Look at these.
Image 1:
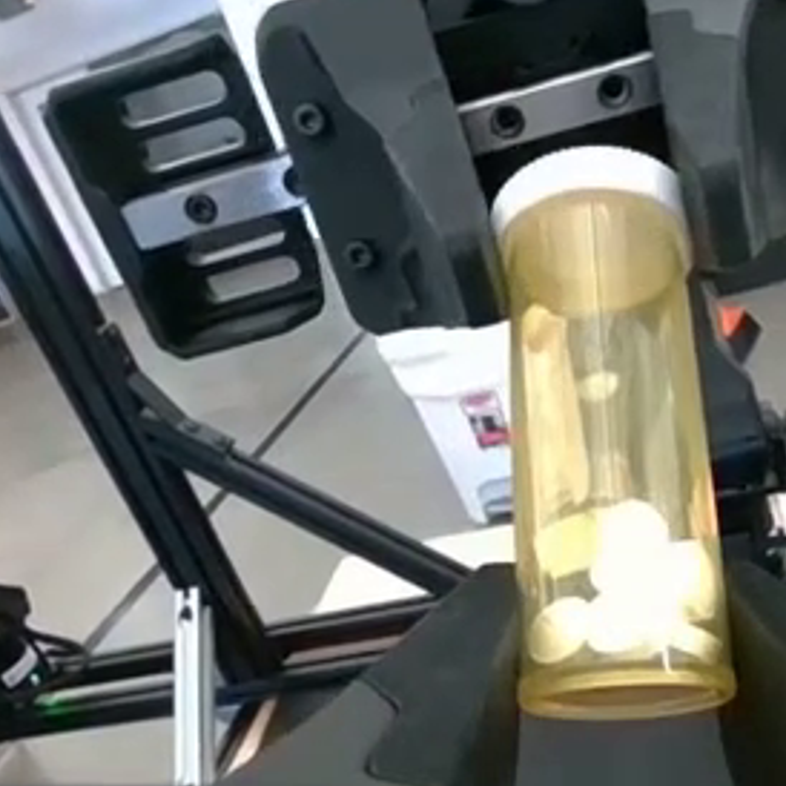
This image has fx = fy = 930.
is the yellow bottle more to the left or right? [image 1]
right
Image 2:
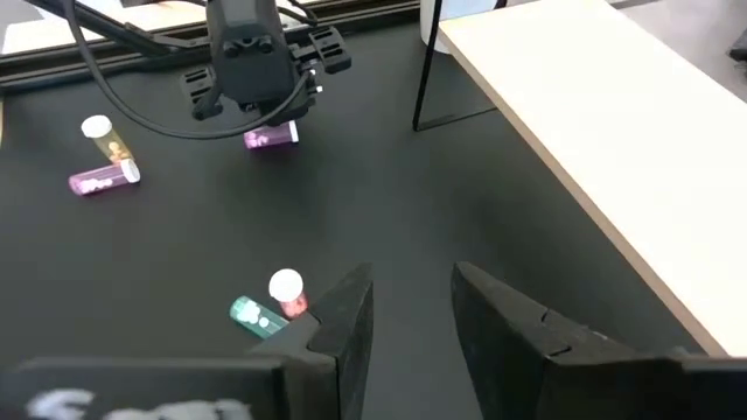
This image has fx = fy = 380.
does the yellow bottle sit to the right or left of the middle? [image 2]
left
